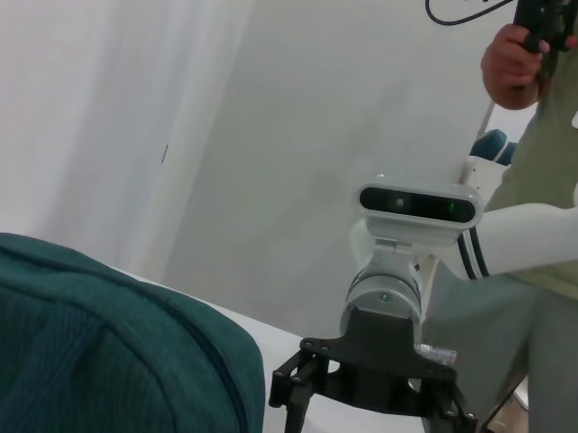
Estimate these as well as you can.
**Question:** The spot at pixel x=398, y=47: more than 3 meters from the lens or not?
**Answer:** no

